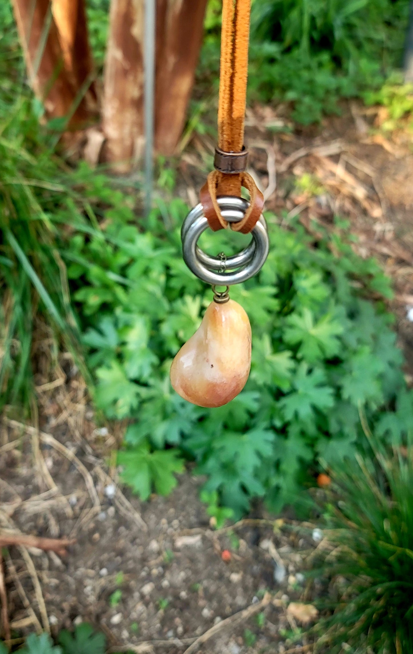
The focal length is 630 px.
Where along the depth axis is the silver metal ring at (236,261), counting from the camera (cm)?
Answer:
21.5
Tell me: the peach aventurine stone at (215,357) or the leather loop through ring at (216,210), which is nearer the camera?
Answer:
leather loop through ring
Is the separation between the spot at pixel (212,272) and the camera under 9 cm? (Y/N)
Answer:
N
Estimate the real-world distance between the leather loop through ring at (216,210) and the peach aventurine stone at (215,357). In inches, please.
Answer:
2.3
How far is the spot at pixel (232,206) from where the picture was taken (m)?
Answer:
0.202
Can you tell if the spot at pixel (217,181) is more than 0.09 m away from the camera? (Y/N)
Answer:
Y
